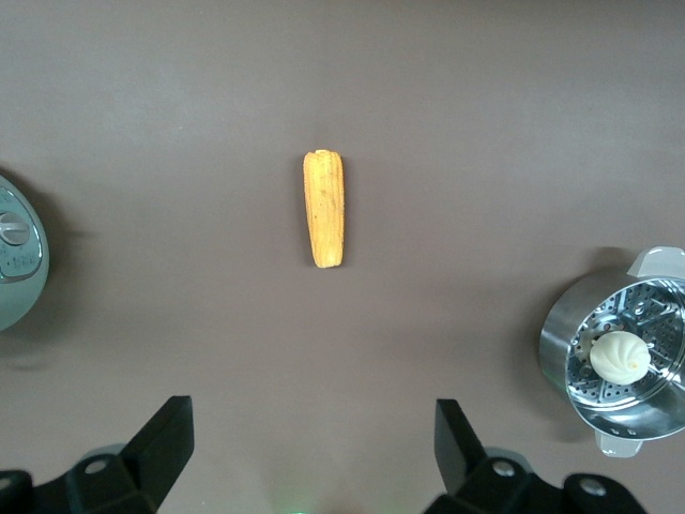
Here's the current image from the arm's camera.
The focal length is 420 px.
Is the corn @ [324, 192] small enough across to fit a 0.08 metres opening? yes
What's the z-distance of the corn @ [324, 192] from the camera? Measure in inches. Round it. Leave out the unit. 21
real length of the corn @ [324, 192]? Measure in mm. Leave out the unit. 151
